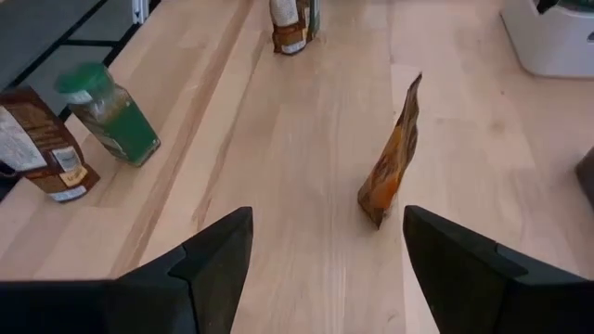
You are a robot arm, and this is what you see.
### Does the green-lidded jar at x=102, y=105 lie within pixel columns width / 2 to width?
no

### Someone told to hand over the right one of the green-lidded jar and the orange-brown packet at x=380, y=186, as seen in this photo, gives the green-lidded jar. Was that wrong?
yes

